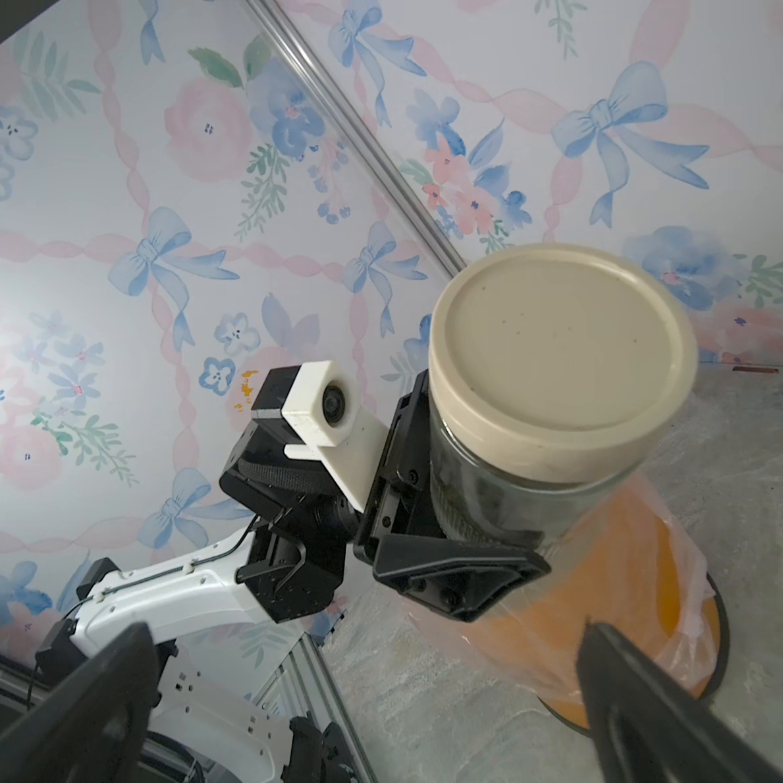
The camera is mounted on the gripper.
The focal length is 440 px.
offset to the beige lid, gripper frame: Right: 5.7 centimeters, up: 3.7 centimeters, forward: 6.6 centimeters.
